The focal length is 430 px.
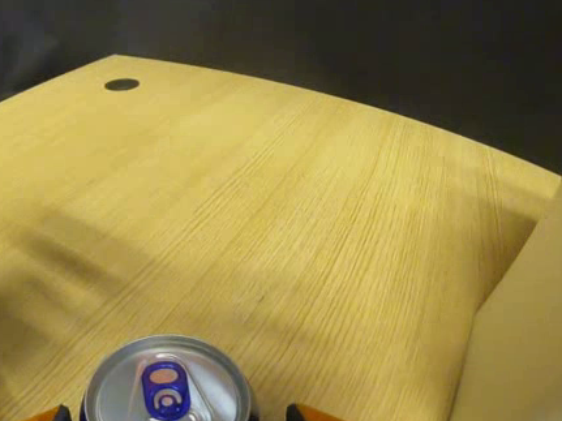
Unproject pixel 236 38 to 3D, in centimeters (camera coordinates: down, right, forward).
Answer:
(-30.3, -5.1, 61.9)

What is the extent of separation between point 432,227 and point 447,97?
29.0 cm

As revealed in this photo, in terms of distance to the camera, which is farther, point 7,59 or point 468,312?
point 7,59

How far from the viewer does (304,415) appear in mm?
131

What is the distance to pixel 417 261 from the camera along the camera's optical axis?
0.340 meters

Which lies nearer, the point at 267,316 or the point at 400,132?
the point at 267,316

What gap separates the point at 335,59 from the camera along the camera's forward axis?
592 millimetres

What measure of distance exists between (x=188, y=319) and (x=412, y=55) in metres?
0.493

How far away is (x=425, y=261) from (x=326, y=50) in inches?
15.46

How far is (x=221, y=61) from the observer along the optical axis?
0.653m

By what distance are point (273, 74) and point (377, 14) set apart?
20.5 cm

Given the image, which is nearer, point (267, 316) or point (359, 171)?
point (267, 316)

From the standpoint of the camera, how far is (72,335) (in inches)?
9.06

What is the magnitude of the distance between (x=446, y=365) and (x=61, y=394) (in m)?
0.242

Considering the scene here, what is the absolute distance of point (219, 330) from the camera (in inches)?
9.97

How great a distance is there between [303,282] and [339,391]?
0.096m

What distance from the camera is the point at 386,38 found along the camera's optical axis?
1.760 ft

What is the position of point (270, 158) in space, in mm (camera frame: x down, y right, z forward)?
(-61, -9, 438)

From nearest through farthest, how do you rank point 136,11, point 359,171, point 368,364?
1. point 368,364
2. point 359,171
3. point 136,11

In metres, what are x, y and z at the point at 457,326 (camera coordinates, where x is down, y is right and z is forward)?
(0.087, 0.133, 0.286)

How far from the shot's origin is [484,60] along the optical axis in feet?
1.644

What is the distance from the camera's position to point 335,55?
58.8cm

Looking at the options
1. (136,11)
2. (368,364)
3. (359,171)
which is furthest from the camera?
(136,11)
